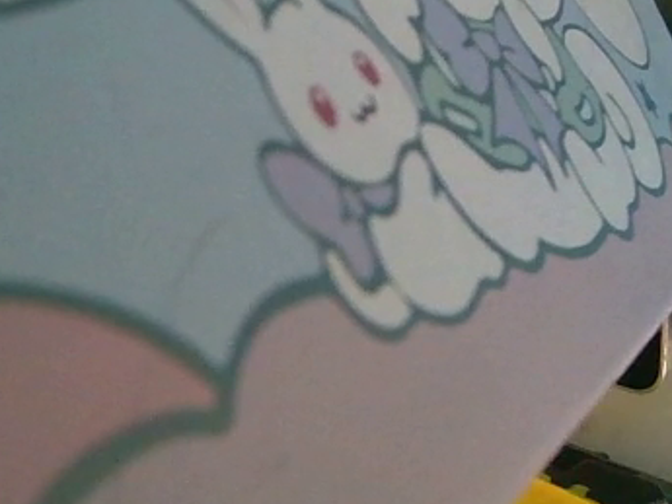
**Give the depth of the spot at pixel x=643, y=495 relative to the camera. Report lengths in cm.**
16.8 cm

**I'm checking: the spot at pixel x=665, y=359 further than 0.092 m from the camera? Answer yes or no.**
yes

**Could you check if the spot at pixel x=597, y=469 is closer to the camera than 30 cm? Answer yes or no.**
yes

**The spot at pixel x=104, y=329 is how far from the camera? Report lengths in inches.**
1.5 in

